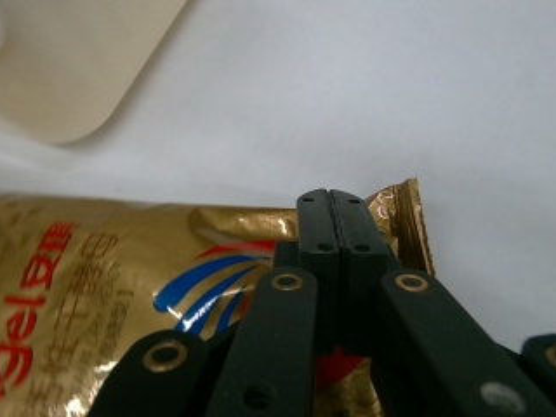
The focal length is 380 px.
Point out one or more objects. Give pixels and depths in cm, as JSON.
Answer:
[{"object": "packet", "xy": [58, 287], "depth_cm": 10.1}]

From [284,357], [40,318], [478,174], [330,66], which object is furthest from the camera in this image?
[330,66]

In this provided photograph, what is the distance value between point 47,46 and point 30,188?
0.212 feet

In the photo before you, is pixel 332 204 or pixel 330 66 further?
pixel 330 66

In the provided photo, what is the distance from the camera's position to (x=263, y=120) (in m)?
0.149

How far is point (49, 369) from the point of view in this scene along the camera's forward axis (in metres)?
0.093

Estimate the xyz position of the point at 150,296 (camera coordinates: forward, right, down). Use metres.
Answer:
(0.082, -0.027, 0.019)

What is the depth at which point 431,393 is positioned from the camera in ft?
0.170

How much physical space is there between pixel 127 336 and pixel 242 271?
1.09 inches

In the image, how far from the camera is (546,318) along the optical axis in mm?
107

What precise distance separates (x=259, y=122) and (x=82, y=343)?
9.5 cm

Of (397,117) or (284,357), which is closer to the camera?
(284,357)

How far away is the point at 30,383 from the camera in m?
0.092

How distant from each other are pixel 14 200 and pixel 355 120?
11.2 cm

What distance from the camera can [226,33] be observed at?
0.170 metres

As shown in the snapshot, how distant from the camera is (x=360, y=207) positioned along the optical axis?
0.317ft

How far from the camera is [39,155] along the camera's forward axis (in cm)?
16.0

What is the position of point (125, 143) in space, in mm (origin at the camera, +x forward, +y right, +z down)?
(155, -61, -26)
